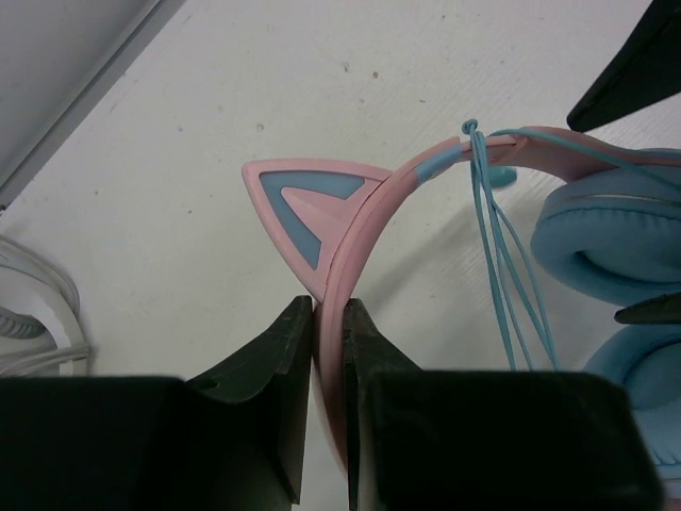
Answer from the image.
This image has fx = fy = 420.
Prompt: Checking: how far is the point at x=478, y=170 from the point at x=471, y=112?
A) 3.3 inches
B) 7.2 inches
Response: B) 7.2 inches

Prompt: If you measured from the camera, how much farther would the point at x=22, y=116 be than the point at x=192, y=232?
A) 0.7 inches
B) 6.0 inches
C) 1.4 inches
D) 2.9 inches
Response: D) 2.9 inches

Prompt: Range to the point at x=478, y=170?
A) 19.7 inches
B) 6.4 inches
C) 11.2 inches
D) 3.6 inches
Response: B) 6.4 inches

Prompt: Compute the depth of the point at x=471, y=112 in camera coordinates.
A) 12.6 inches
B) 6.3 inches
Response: A) 12.6 inches

